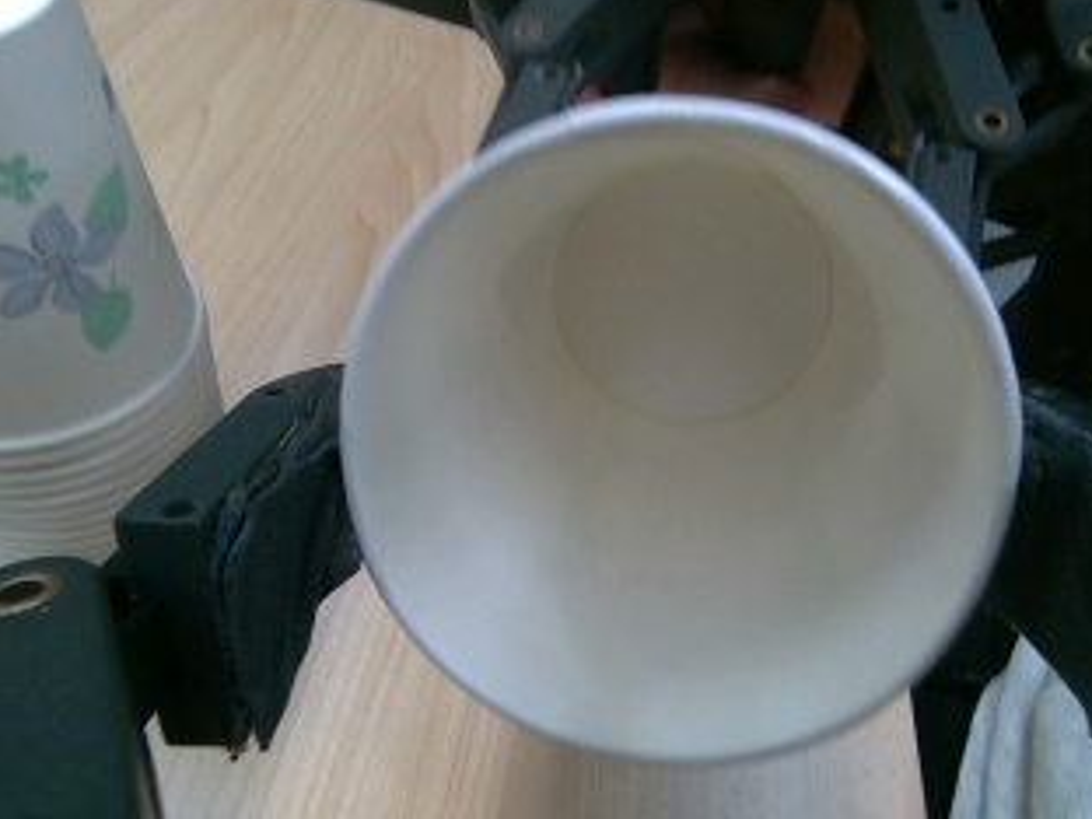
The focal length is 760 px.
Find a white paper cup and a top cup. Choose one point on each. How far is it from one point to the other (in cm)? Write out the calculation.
White paper cup: at (680, 404), depth ≈ 14.5 cm
Top cup: at (15, 299), depth ≈ 13.5 cm
Difference in the image plane ≈ 12.2 cm
Depth difference = 14.5 - 13.5 = 1.0 cm
Total distance = √(difference in the image plane² + depth difference²) = √(12.2² + 1.0²) = 12.2 cm
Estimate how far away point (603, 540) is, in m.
0.121
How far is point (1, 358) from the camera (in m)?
0.142
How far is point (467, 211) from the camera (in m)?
0.074
